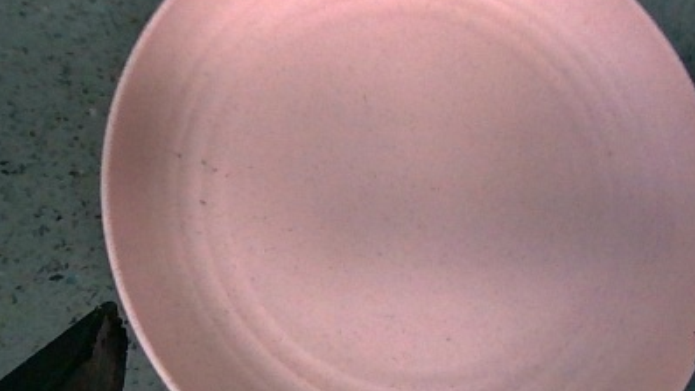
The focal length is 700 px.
gripper tip distance to the pink plate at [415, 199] = 164 mm
